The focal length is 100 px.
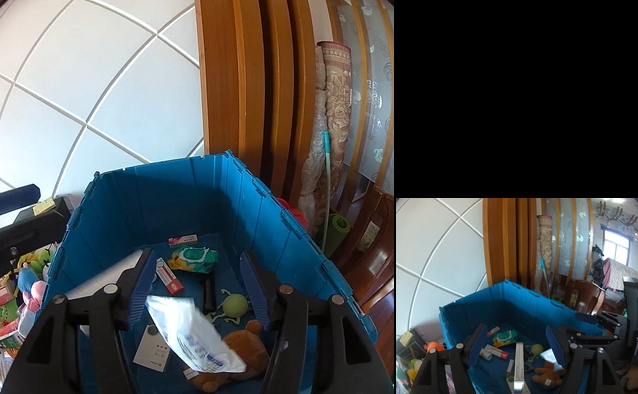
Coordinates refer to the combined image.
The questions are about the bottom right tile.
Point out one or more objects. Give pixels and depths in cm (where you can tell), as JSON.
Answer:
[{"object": "bright window", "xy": [616, 246]}, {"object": "rolled patterned carpet", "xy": [543, 251], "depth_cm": 101.2}, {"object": "dark wooden chair", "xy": [585, 296], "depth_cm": 88.9}, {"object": "white panelled wall", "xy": [436, 254], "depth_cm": 41.2}]

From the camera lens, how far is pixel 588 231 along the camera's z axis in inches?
31.31

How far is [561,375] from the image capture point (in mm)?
318

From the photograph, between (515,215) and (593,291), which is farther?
(593,291)

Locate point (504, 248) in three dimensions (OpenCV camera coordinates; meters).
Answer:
(-0.085, -0.326, 0.642)

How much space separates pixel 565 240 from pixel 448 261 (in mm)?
1287

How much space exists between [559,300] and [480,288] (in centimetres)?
102.0

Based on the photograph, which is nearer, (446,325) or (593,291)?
(446,325)

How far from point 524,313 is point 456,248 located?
56.7cm

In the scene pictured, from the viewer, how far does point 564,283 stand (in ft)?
4.575

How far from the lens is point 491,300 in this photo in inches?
22.60

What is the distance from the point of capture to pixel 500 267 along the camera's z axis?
69.7 cm

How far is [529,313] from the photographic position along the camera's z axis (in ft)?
1.702

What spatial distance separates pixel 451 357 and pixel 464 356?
0.012m

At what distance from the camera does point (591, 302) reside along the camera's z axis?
2.834ft

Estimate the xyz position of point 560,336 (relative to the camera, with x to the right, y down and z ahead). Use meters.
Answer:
(0.045, 0.042, 0.093)

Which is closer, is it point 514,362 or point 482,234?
point 514,362

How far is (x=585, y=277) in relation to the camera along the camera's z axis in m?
1.073
